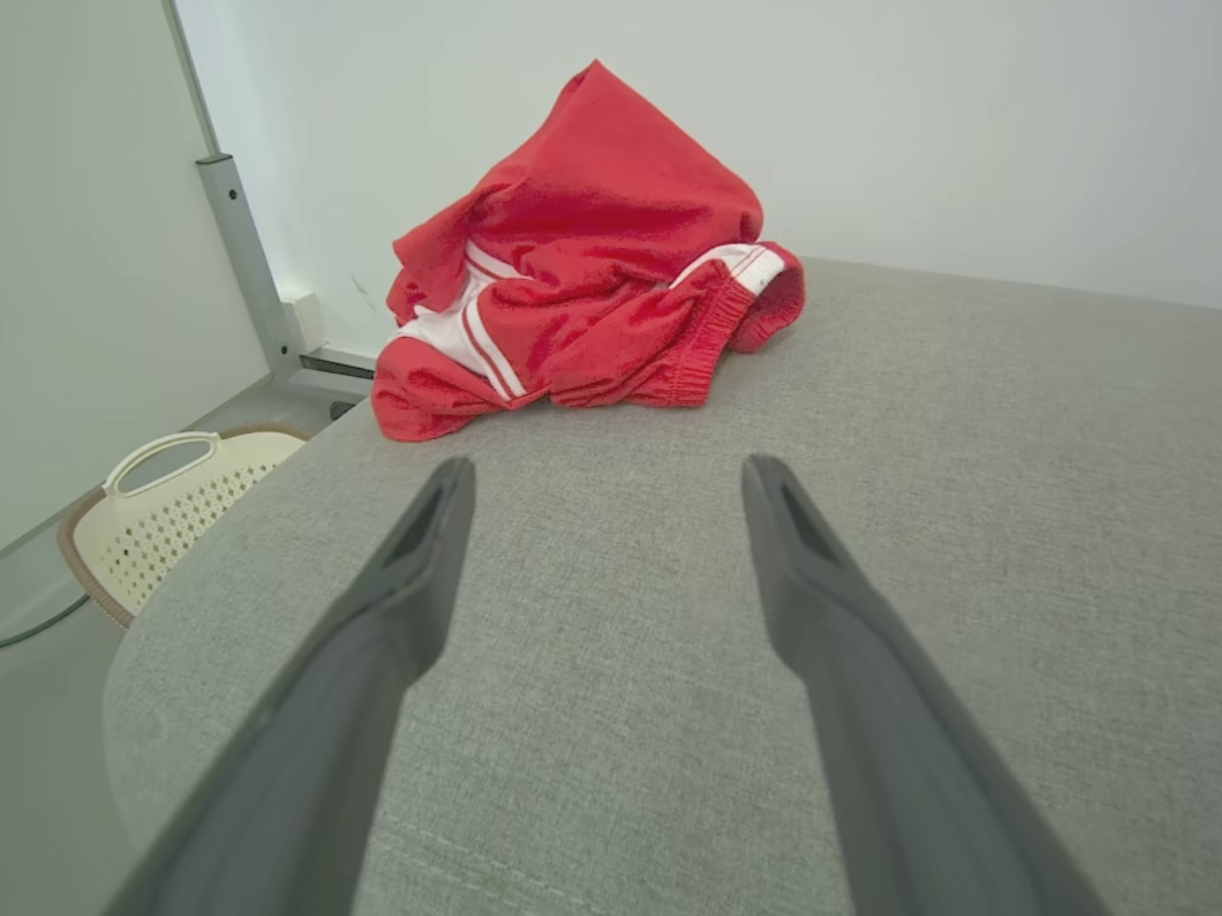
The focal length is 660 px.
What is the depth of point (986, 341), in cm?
36.9
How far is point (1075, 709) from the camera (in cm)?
20.2
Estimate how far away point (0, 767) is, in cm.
57.3
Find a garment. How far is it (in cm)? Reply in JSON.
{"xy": [590, 274], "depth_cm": 33.2}
